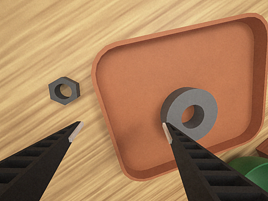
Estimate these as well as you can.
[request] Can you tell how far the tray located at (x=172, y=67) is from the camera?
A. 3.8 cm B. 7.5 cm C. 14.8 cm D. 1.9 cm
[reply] C
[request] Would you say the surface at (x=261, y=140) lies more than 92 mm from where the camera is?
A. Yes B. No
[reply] A
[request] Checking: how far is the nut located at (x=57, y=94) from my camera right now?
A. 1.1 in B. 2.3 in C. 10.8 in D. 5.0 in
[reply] D
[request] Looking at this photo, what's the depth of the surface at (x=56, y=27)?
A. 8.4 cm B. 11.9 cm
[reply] B
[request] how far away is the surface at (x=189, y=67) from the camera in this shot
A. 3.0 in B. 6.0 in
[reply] B
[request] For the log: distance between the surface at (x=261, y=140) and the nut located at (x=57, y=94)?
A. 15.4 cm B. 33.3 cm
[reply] B
